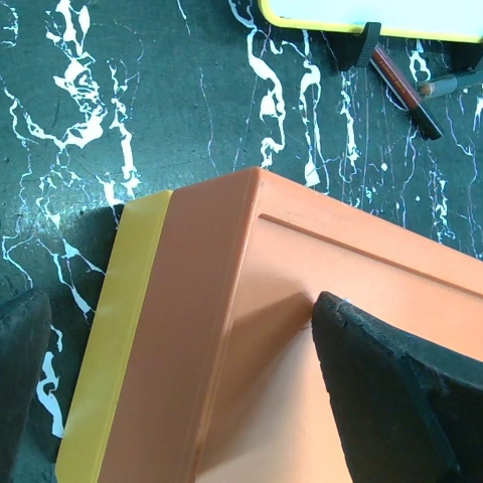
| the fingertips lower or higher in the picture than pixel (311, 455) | higher |
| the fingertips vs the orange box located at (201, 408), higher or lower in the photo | higher |
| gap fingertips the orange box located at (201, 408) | 37 millimetres |
